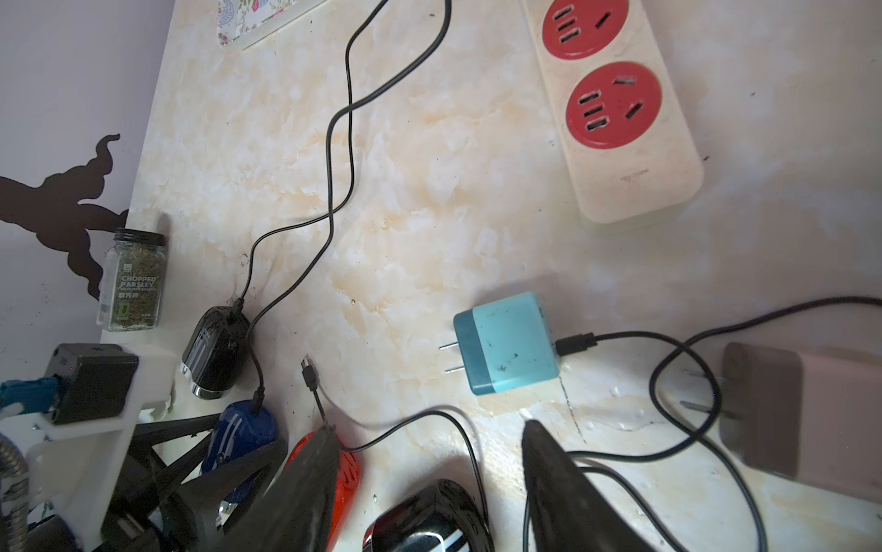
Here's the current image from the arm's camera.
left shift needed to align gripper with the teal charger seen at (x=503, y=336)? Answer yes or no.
no

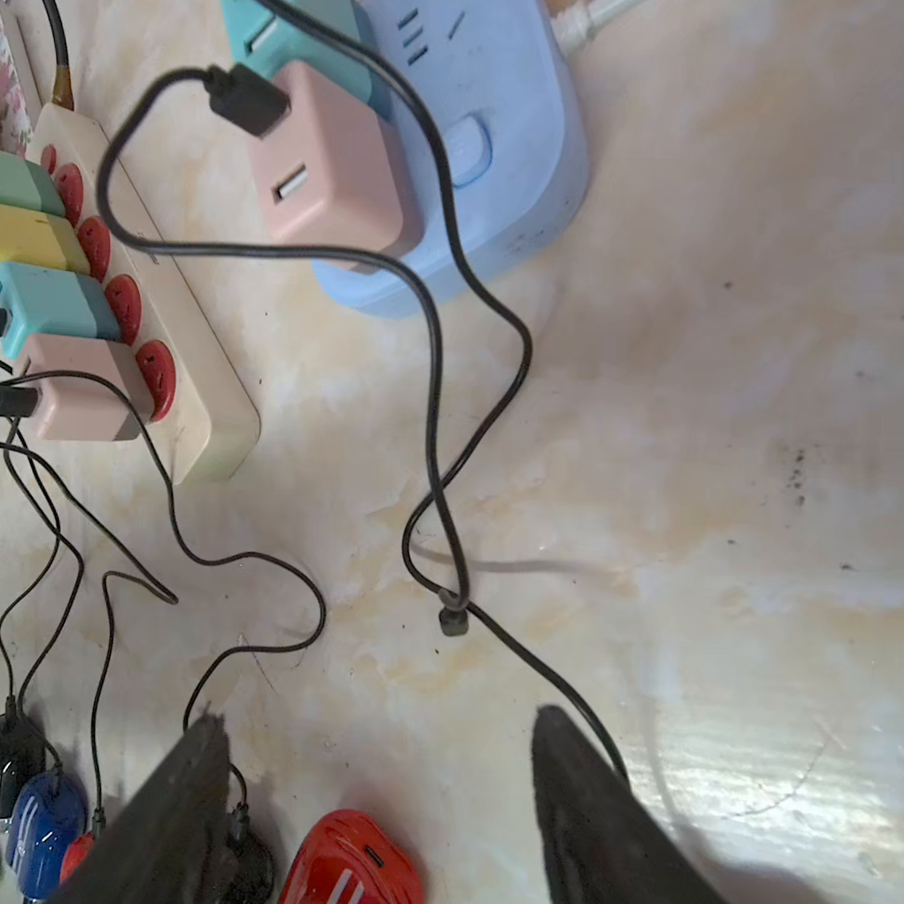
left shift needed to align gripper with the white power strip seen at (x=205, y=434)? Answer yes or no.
yes

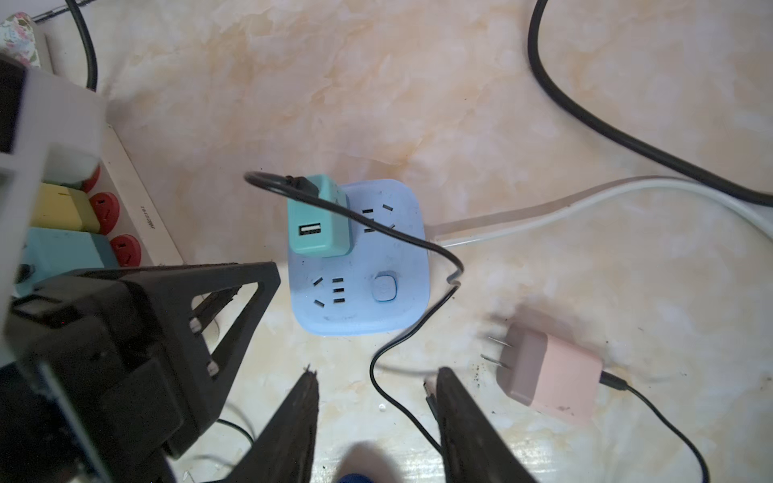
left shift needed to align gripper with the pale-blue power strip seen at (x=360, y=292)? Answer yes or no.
yes

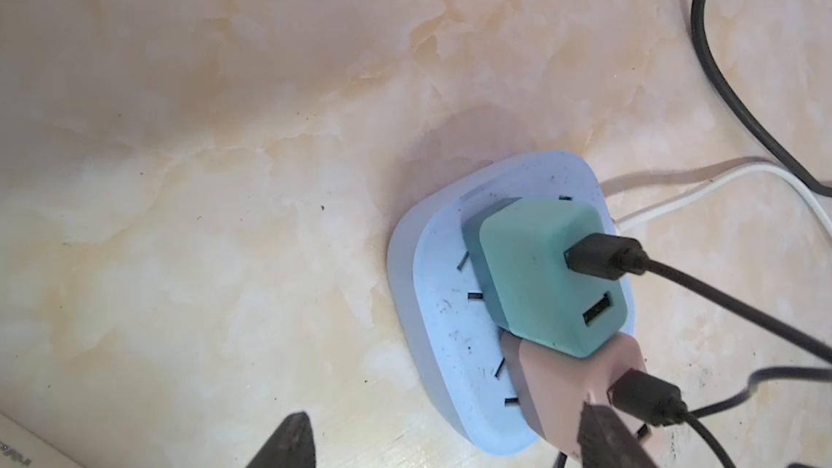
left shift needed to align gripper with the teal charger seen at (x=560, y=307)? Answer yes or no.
no

